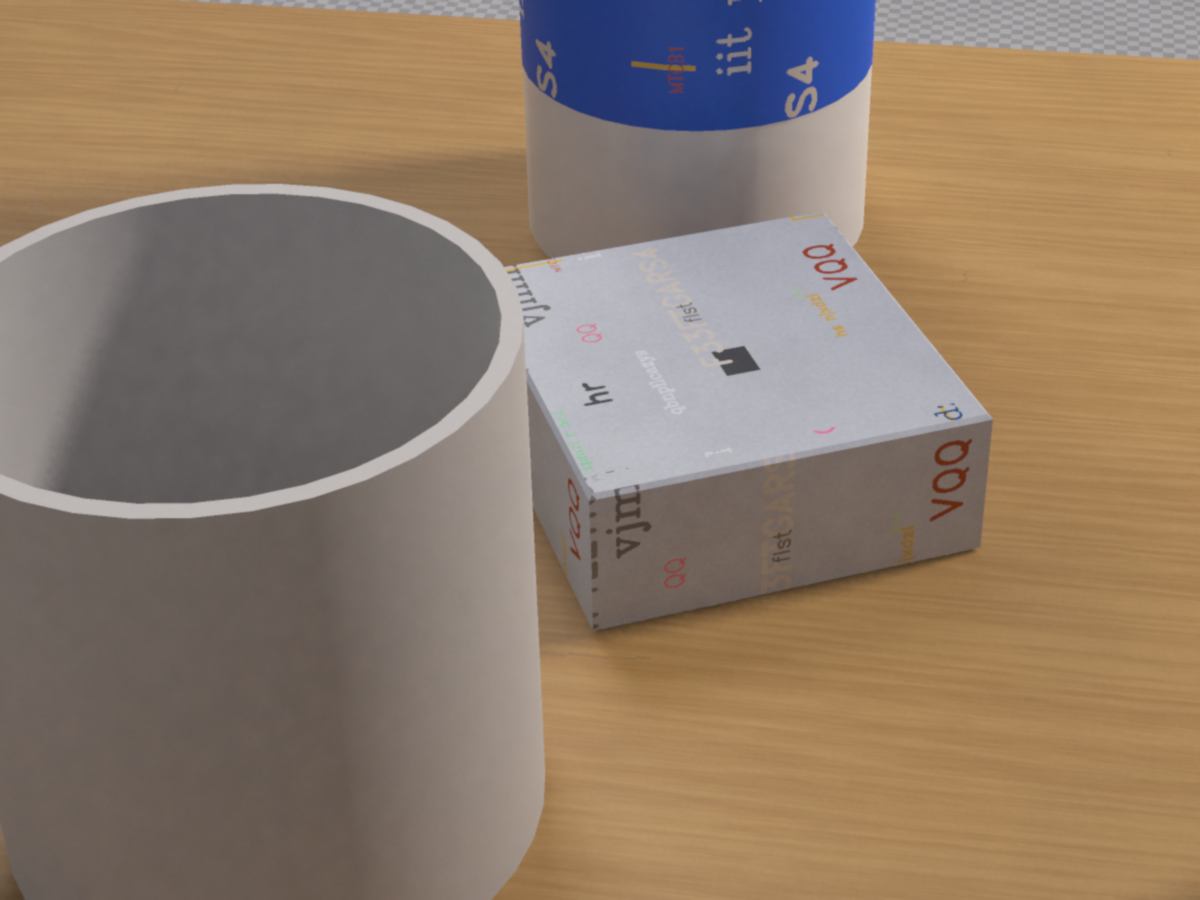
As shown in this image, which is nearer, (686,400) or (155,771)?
(155,771)

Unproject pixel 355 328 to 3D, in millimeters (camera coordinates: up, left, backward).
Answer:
(19, 38, -348)

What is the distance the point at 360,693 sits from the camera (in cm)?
29.4

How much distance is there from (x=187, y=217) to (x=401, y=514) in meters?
0.080

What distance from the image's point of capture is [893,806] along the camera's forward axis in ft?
1.147

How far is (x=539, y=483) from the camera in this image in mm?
405

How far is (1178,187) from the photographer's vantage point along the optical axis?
1.677 ft

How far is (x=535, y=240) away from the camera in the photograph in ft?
1.630

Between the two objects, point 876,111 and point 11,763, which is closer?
point 11,763

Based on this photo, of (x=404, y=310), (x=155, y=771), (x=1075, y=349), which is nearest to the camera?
(x=155, y=771)

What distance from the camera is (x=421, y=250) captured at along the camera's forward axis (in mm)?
332

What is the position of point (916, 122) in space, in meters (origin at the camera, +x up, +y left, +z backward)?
(0.079, -0.077, -0.540)

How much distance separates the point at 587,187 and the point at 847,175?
0.185 ft

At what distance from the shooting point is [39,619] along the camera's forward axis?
11.26 inches

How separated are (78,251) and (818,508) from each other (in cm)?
13.3

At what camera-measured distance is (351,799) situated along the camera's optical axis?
0.303 m

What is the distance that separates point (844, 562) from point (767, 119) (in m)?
0.106
